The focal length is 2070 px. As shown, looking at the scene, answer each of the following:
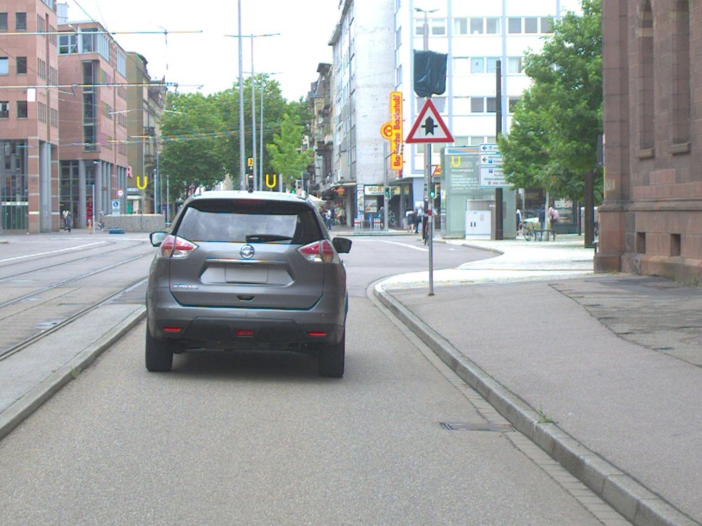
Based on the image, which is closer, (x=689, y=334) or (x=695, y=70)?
(x=689, y=334)

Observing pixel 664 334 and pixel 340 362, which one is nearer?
pixel 340 362

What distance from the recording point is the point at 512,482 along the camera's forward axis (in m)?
11.4

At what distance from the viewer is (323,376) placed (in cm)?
1794

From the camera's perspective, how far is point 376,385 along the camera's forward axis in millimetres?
17151

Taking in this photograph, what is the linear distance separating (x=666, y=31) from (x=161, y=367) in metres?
21.7

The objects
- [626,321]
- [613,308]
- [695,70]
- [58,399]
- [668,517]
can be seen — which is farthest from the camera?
[695,70]

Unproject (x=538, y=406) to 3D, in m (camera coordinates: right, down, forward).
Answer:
(1.36, 1.03, 15.01)

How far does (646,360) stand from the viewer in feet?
58.7

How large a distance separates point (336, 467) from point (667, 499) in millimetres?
2288

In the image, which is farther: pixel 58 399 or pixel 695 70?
pixel 695 70

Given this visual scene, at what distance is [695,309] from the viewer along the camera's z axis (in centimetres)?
2420

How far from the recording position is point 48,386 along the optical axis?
15132 millimetres

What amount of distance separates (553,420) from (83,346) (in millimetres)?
6196

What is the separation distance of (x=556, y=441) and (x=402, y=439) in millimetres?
1146

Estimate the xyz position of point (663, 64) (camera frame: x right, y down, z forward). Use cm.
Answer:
(567, -358, 3775)

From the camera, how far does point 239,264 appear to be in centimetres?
1760

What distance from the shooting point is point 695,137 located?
34.4 metres

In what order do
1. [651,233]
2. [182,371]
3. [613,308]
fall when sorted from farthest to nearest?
[651,233]
[613,308]
[182,371]

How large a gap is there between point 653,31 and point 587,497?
2844 centimetres

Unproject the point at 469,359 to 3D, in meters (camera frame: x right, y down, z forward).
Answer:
(1.17, 0.94, 20.54)

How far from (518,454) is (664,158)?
2525 cm

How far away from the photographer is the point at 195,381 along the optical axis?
16.9 m
